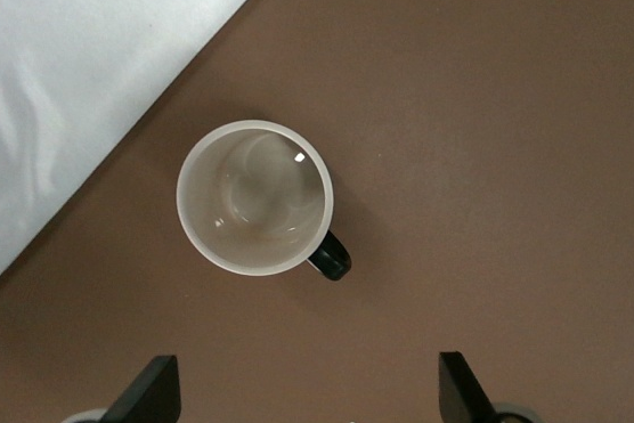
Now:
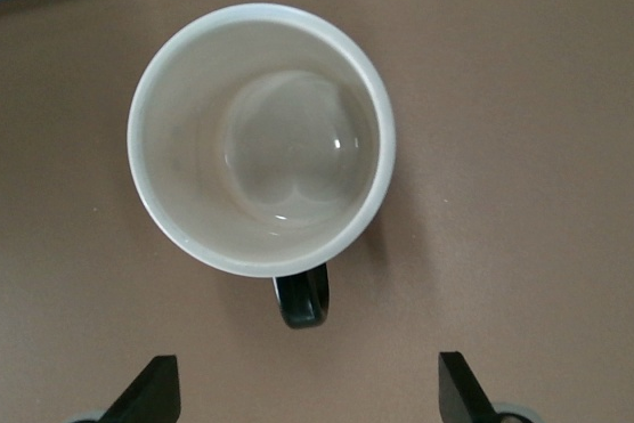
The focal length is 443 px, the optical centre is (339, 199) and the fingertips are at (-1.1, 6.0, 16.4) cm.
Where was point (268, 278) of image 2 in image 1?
[304, 261]
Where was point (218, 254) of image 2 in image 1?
[271, 267]
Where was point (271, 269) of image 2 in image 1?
[302, 256]
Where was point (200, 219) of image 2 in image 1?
[250, 256]
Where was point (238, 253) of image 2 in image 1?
[281, 259]
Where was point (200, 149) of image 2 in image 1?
[223, 221]
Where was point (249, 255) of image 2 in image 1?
[287, 257]
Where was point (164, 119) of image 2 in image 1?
[198, 218]
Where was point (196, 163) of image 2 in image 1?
[227, 230]
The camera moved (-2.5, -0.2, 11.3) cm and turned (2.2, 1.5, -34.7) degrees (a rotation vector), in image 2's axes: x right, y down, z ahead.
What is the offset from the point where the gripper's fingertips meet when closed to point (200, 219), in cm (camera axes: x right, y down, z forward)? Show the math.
Match in image 1: (250, 256)
Lens distortion: small
Corrected for the turn = (250, 256) rotated by (-2.2, -1.5, 34.7) degrees = (216, 208)
Disparity in x = 216 - 200 = 16 px
Pixels from centre = 216 - 339 = -123 px
Depth = (focal length * move right - pixels from centre * move ahead) / disparity = (443 * (-2.5) - (-123) * 11.3) / 16 = (-1107.5 - (-1389.9)) / 16 = 282.4 / 16 = 17.6 cm
Right of the camera = (x - centre x) * depth / focal length = (200 - 339) * 17.6 / 443 = -5.5 cm
Down from the camera = (y - centre y) * depth / focal length = (219 - 199) * 17.6 / 443 = 0.8 cm
From the fingertips = (right, down, depth) - fingertips = (-5.5, 0.8, 17.6) - (-1.1, 6.0, 16.4) = (-4.4, -5.2, 1.2) cm
Between the fingers? no
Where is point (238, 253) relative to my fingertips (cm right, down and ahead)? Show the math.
Match in image 1: (281, 259)
Lens distortion: small
Corrected for the turn = (281, 259) rotated by (-2.2, -1.5, 34.7) degrees = (240, 228)
Disparity in y = 228 - 253 = -25 px
Pixels from centre = 228 - 199 = 29 px
Depth = (focal length * move down - pixels from centre * move ahead) / disparity = (443 * (-0.2) - 29 * 11.3) / (-25) = (-88.6 - 327.7) / (-25) = -416.3 / (-25) = 16.7 cm
Right of the camera = (x - centre x) * depth / focal length = (238 - 339) * 16.7 / 443 = -3.8 cm
Down from the camera = (y - centre y) * depth / focal length = (253 - 199) * 16.7 / 443 = 2.0 cm
From the fingertips = (right, down, depth) - fingertips = (-3.8, 2.0, 16.7) - (-1.1, 6.0, 16.4) = (-2.7, -4.0, 0.3) cm
Between the fingers? no
